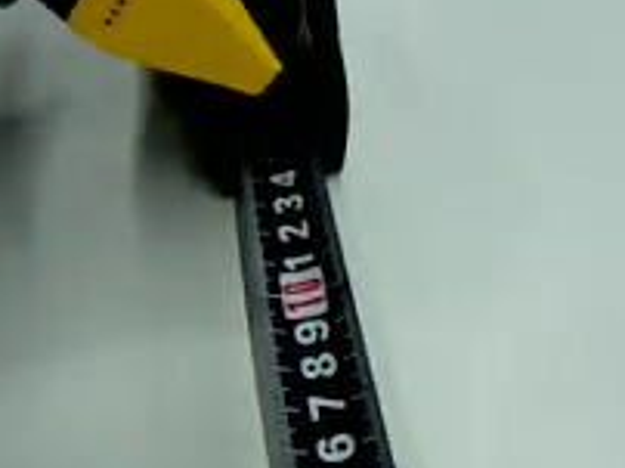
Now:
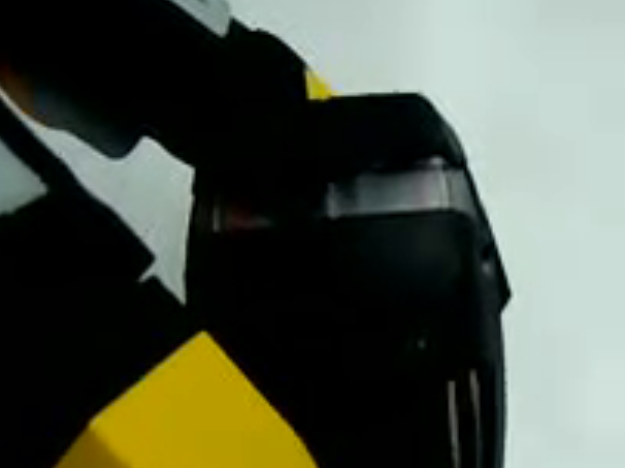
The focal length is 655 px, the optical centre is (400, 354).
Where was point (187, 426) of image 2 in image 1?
out of view
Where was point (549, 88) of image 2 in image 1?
out of view
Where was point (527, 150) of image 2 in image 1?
out of view
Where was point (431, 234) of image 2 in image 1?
out of view
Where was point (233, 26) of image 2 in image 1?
out of view
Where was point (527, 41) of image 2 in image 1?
out of view
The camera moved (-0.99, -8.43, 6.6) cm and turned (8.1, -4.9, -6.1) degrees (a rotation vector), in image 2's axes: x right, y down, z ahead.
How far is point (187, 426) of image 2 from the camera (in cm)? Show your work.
In image 1: out of view, so can't triangulate
Depth: about 6.4 cm
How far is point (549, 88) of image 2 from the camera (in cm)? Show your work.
In image 1: out of view, so can't triangulate
Depth: about 25.3 cm
